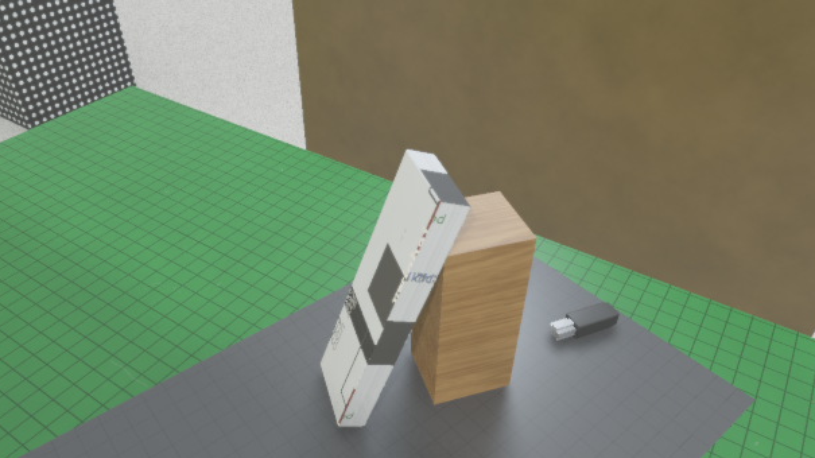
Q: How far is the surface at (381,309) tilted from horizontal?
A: 70 degrees
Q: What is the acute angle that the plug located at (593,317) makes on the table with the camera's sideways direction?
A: 23 degrees
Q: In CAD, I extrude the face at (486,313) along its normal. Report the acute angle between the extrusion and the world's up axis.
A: 90 degrees
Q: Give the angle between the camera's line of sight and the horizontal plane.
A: 37 degrees
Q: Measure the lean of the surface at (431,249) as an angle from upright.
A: 0 degrees
